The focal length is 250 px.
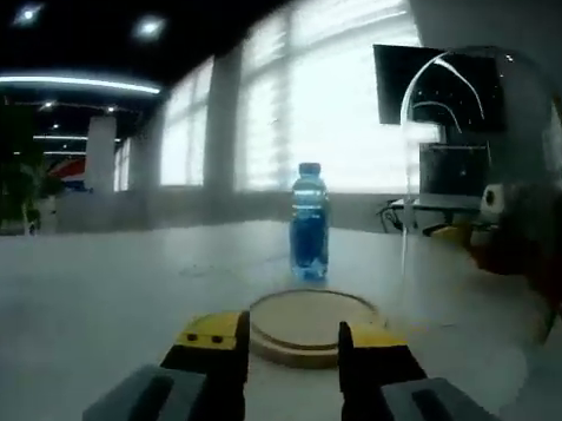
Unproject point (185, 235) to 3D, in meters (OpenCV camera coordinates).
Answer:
(-0.383, 0.098, 0.943)

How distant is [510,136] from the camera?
716mm

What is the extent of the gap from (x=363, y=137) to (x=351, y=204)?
0.419 meters

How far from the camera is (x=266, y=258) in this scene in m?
0.616

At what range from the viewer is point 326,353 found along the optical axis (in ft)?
0.645

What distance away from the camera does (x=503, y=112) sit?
0.705 meters

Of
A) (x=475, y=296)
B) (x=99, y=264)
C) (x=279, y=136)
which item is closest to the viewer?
(x=475, y=296)

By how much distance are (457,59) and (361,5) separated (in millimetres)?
1018

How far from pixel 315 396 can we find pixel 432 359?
0.395ft

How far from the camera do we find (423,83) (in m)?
0.847

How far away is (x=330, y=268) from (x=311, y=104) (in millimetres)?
1457

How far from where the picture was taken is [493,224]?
285 mm

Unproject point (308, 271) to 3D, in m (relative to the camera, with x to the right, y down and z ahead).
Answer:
(0.048, 0.111, 0.439)

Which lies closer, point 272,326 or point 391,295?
point 272,326

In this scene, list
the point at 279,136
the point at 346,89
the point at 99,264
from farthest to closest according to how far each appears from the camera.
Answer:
the point at 279,136 → the point at 346,89 → the point at 99,264

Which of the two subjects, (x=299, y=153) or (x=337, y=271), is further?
(x=299, y=153)

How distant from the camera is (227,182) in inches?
98.29

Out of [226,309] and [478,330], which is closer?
[478,330]

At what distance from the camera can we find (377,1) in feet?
3.974

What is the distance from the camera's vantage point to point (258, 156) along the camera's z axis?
6.995ft

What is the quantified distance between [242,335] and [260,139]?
6.946 feet

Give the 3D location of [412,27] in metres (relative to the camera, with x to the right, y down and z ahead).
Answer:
(0.795, -1.157, 1.084)

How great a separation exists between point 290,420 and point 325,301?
0.654 feet
